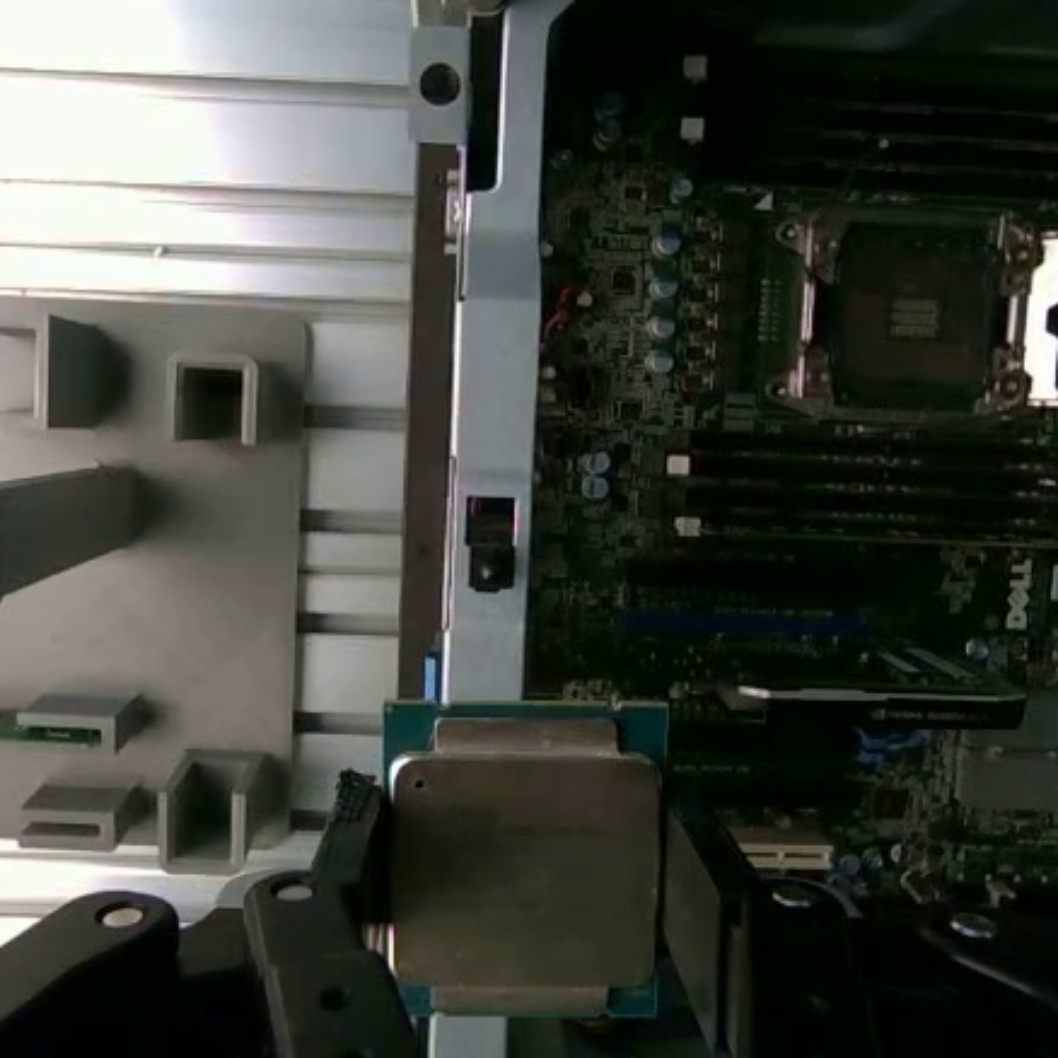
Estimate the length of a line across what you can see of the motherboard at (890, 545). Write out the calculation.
Real span ~ 30.5 cm
Opposite edges: (883, 891), (901, 65)
Span in the image = sqrt((901 - 883)**2 + (891 - 65)**2) = 826 px
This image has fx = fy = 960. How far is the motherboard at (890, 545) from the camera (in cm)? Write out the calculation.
Distance = focal length * real span / span in the image = 960 * 30.5 / 826 = 35.4 cm
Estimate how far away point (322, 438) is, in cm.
36.1
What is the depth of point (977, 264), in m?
0.342
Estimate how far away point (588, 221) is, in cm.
34.0
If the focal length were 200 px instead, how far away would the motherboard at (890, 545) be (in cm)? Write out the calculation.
Distance = focal length * real span / span in the image = 200 * 30.5 / 826 = 7.4 cm
